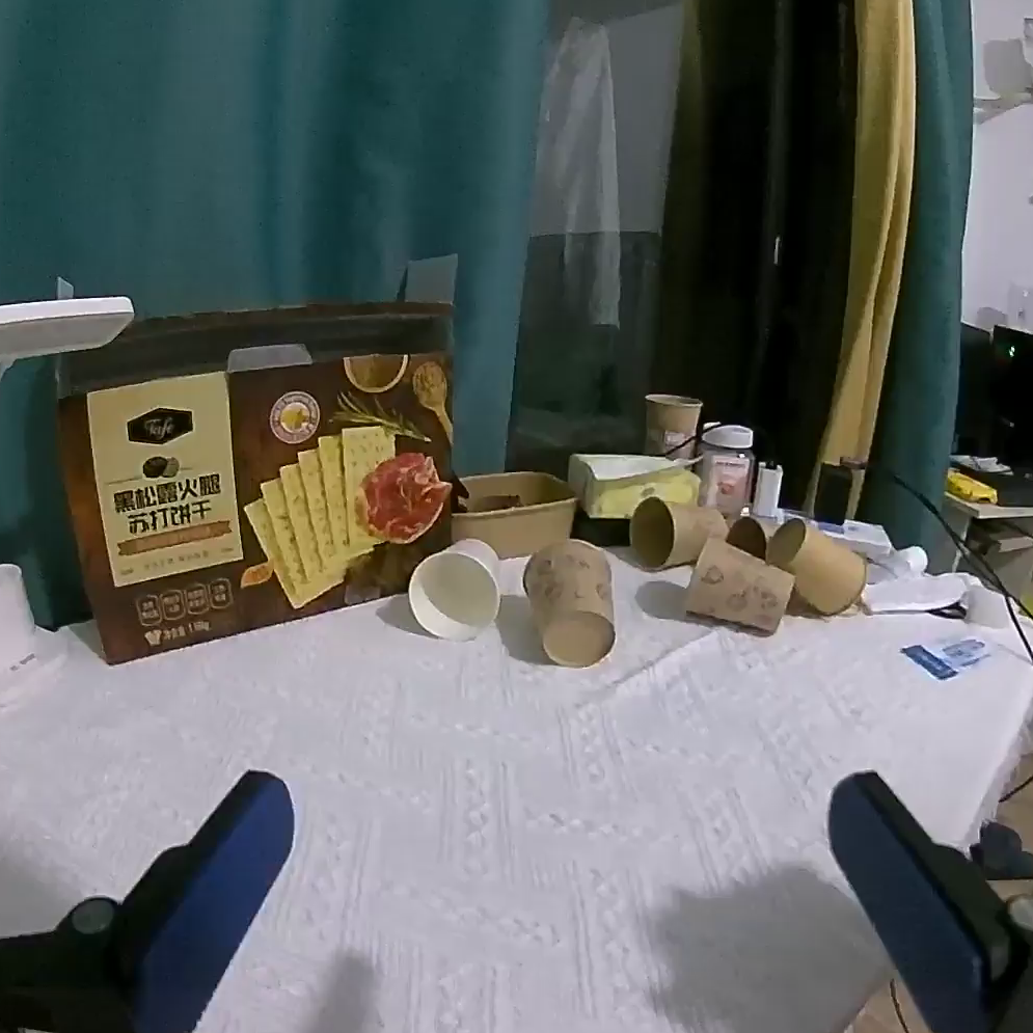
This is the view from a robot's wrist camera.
Scanned at equal distance, which of the cracker box at (x=256, y=466) or the white cup at (x=453, y=583) would fill fewer pixels of a time-of-flight sensor's image?
Answer:
the white cup
If the white cup at (x=453, y=583) were laid flat and centered on top of the cracker box at (x=256, y=466), would it overhang the edges?
Answer:
no
